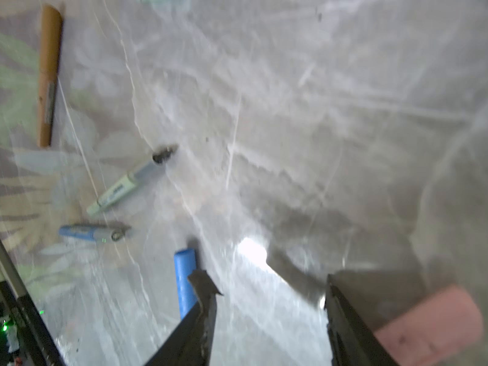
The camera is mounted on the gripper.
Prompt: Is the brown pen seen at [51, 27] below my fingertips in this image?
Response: no

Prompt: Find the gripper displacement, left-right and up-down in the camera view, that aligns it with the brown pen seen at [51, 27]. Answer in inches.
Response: 8 left / 5 up

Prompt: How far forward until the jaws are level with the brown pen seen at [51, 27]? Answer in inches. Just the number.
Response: 7

